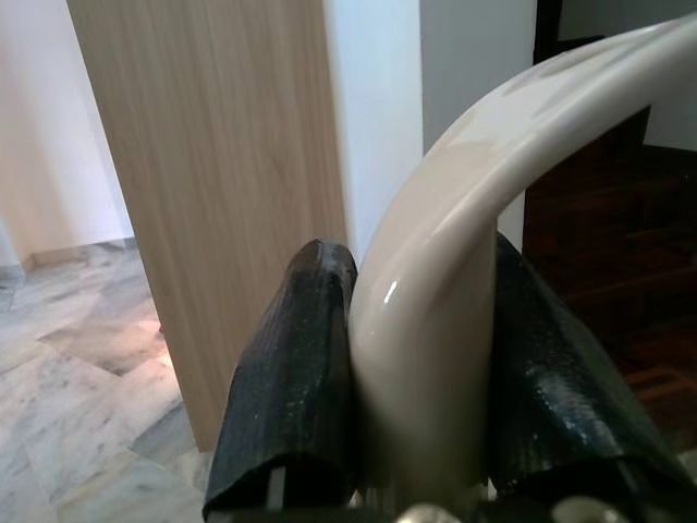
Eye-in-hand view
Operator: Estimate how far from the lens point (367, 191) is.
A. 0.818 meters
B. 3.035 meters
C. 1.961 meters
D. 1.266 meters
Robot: A
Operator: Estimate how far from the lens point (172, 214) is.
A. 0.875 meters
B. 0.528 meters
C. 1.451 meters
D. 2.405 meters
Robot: A
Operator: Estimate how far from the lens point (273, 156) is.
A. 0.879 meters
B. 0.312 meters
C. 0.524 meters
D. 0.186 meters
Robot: A
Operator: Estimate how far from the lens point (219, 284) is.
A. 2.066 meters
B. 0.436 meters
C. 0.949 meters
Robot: C
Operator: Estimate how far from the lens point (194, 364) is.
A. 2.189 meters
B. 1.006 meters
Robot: B
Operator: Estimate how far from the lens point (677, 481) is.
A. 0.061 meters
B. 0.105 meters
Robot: A
